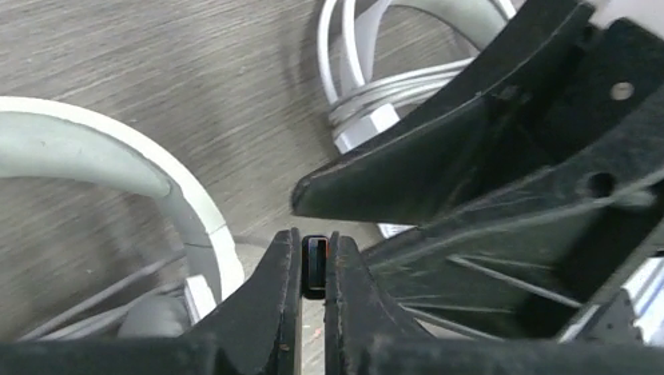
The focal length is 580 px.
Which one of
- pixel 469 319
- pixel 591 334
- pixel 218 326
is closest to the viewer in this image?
pixel 218 326

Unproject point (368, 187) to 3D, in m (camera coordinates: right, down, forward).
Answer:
(0.012, 0.000, 0.201)

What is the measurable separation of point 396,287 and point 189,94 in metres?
0.19

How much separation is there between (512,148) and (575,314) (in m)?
0.06

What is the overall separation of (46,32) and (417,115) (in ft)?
0.61

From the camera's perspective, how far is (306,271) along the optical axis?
113mm

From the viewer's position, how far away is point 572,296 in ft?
0.61

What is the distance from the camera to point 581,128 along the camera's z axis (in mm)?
195

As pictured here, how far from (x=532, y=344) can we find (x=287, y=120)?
32.5cm

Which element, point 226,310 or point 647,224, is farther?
point 647,224

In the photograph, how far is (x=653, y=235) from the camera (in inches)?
6.75

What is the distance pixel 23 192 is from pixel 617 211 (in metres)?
0.24

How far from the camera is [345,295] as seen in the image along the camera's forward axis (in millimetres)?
100

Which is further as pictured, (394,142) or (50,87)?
(50,87)

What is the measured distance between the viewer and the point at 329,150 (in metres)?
0.37

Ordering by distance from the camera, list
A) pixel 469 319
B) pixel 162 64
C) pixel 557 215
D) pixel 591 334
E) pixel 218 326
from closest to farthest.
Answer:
1. pixel 218 326
2. pixel 557 215
3. pixel 469 319
4. pixel 162 64
5. pixel 591 334

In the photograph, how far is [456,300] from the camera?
0.19 metres

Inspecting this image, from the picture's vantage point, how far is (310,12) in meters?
0.37

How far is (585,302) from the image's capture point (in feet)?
0.61

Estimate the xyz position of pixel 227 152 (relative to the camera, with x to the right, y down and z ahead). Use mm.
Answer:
(-59, -20, 326)

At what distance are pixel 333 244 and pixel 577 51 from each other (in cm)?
12.3

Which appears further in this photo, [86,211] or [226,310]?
[86,211]

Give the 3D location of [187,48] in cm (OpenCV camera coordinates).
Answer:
(-8.0, -7.7, 31.6)
